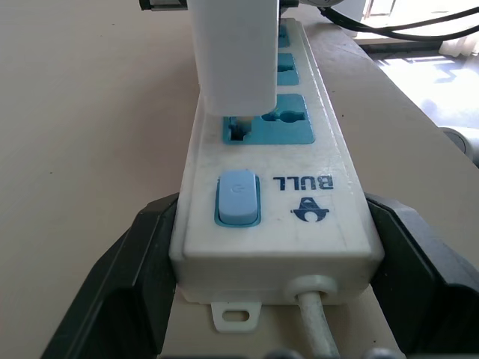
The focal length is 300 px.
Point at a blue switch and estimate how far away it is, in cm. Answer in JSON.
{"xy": [236, 196], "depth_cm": 8.5}
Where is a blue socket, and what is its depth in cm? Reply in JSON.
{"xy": [270, 123], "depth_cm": 11.3}
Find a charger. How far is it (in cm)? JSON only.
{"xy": [236, 53], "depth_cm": 7.6}
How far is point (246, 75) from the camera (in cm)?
8.3
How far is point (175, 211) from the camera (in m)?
0.087
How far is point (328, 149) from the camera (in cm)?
10.3
